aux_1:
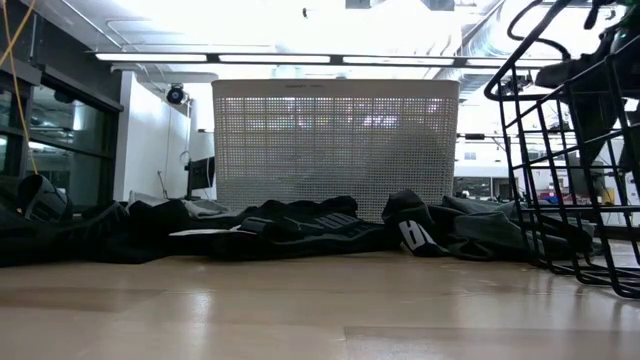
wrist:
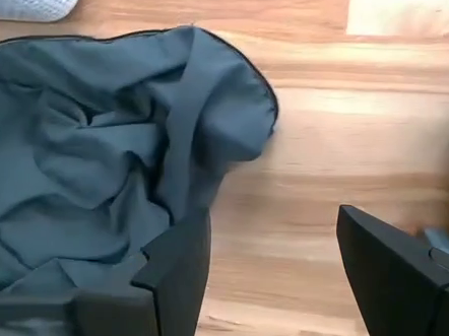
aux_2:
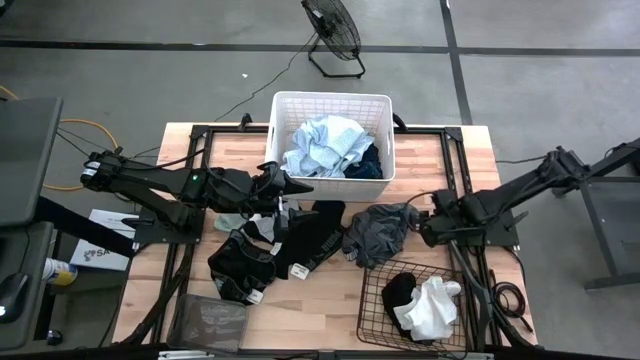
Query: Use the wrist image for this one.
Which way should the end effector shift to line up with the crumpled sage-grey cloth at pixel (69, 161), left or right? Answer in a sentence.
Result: For the crumpled sage-grey cloth at pixel (69, 161), it's left.
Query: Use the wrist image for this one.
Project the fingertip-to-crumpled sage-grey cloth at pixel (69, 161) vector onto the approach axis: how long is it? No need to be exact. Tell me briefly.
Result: Roughly 0.07 m ahead of the tips.
